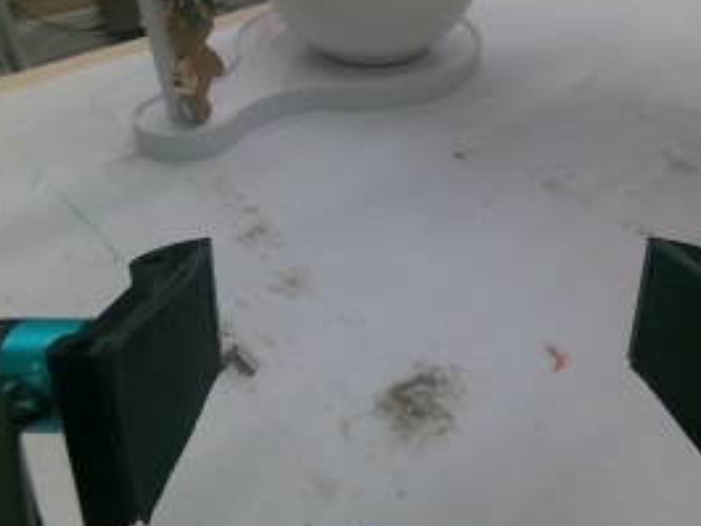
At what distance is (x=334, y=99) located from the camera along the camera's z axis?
345mm

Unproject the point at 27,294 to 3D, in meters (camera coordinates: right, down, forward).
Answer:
(-0.130, 0.013, 0.237)

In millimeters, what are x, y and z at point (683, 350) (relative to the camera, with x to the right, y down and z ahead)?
(54, 14, 90)

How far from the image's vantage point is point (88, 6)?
2305mm

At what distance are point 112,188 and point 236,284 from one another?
0.10m

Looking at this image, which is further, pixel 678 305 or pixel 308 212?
pixel 308 212

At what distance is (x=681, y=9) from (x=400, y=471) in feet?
1.65

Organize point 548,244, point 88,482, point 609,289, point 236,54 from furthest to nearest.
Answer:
point 236,54, point 548,244, point 609,289, point 88,482

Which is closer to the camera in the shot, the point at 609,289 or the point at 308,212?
the point at 609,289

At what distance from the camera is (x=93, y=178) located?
0.30m

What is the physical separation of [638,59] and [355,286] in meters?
0.31

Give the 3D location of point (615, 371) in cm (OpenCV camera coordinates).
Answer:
(9.5, 3.9, 20.2)

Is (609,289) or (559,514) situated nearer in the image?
(559,514)

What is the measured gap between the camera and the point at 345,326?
22.0 centimetres

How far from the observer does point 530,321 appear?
0.724ft

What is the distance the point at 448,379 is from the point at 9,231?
21.0cm

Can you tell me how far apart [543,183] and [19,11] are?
2.48m

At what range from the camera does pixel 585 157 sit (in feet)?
1.01

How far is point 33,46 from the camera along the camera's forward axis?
6.664ft

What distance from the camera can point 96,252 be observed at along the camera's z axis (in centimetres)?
25.6

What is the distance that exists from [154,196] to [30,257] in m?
0.06

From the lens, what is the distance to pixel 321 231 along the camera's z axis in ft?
0.86

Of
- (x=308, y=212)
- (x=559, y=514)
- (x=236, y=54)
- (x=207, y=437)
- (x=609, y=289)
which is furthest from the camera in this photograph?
(x=236, y=54)
